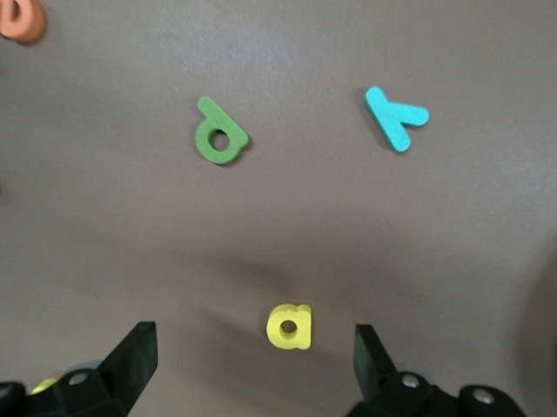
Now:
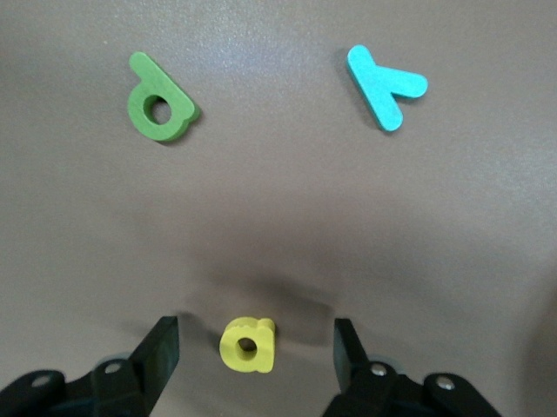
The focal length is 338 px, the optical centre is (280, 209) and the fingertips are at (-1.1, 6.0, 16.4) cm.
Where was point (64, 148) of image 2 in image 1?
[142, 171]
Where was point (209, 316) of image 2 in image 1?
[257, 303]
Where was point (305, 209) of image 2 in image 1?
[334, 215]
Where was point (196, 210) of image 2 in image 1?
[246, 218]
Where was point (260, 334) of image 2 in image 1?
[299, 317]
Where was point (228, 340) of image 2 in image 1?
[273, 323]
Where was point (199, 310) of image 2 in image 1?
[250, 299]
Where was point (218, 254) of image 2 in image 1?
[264, 253]
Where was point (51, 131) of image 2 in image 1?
[132, 158]
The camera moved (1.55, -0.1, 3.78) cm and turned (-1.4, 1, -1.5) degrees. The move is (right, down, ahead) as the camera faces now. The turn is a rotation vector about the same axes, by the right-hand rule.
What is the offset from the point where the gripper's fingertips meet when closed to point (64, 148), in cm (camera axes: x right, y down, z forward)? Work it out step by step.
In image 1: (142, 171)
Lens distortion: small
With the camera's turn undone = (142, 171) rotated by (1.4, -1, 1.5) degrees = (136, 159)
Parallax in x = 136 - 64 = 72 px
Pixels from centre = 136 - 280 = -144 px
Depth = (focal length · move right - pixels from centre · move ahead) / parallax = (338 · 1.55 - (-144) · 3.78) / 72 = (523.9 - (-544.32)) / 72 = 1068.22 / 72 = 14.8 cm
Right of the camera = (x - centre x) · depth / focal length = (64 - 280) · 14.8 / 338 = -9.5 cm
Down from the camera = (y - centre y) · depth / focal length = (148 - 209) · 14.8 / 338 = -2.7 cm
From the fingertips = (right, down, depth) - fingertips = (-9.5, -2.7, 14.8) - (-1.1, 6.0, 16.4) = (-8.4, -8.7, -1.6) cm
Between the fingers? no
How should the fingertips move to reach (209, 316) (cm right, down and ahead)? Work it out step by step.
In image 1: (257, 303)
Lens distortion: small
With the camera's turn undone = (257, 303) rotated by (1.4, -1, 1.5) degrees = (249, 294)
Parallax in x = 249 - 209 = 40 px
Pixels from centre = 249 - 280 = -31 px
Depth = (focal length · move right - pixels from centre · move ahead) / parallax = (338 · 1.55 - (-31) · 3.78) / 40 = (523.9 - (-117.18)) / 40 = 641.08 / 40 = 16.0 cm
Right of the camera = (x - centre x) · depth / focal length = (209 - 280) · 16.0 / 338 = -3.4 cm
Down from the camera = (y - centre y) · depth / focal length = (316 - 209) · 16.0 / 338 = 5.1 cm
From the fingertips = (right, down, depth) - fingertips = (-3.4, 5.1, 16.0) - (-1.1, 6.0, 16.4) = (-2.3, -0.9, -0.4) cm
Between the fingers? maybe
